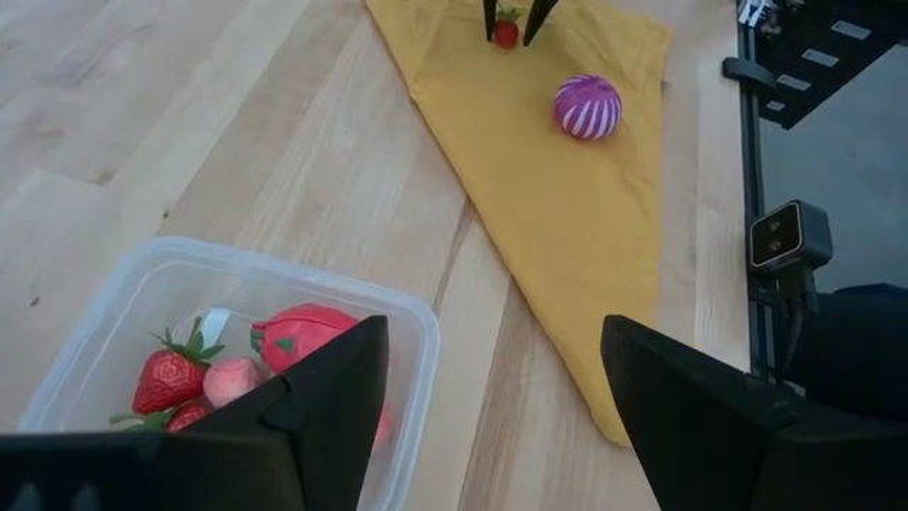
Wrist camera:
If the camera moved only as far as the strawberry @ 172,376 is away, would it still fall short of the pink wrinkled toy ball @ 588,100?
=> yes
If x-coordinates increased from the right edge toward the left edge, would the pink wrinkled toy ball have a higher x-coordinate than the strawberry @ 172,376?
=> no
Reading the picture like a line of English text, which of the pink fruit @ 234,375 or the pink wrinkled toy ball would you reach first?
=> the pink fruit
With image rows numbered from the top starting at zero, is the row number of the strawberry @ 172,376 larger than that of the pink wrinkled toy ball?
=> yes
